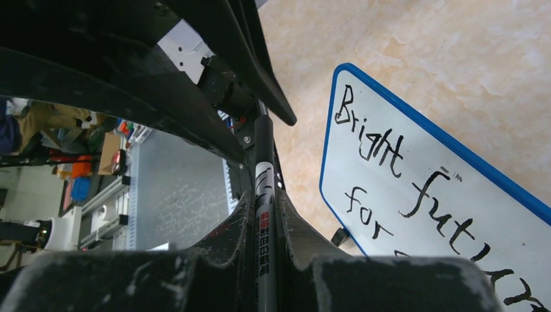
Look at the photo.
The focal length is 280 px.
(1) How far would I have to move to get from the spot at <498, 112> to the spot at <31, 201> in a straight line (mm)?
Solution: 4530
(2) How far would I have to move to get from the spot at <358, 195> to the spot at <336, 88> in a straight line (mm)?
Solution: 118
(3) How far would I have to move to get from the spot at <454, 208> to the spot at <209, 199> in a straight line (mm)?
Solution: 471
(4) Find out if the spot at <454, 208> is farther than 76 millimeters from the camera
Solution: Yep
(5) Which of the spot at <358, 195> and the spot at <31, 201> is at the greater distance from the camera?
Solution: spot at <31, 201>
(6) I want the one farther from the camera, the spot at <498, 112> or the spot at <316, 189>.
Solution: spot at <316, 189>
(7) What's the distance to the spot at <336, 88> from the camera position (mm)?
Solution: 270
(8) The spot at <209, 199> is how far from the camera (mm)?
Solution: 581
